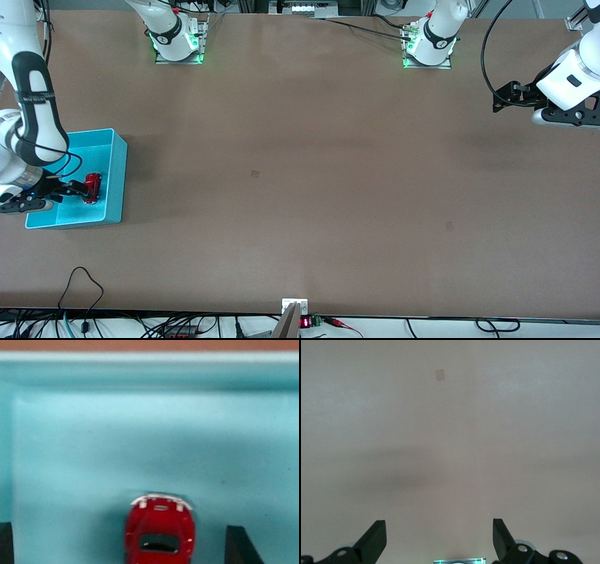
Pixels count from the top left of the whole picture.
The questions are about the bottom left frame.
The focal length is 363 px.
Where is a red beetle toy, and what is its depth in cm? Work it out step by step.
Position in the image: (160, 560)
Edge pixels: (126, 559), (190, 563)
Size in pixels = √((190 - 126)² + (563 - 559)²) = 64 px
Actual size ≈ 3.8 cm
Depth = focal length × actual size / size in pixels = 363 × 3.8 / 64 = 21.6 cm
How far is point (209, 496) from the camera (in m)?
0.248
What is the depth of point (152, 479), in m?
0.250
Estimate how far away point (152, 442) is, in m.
0.250
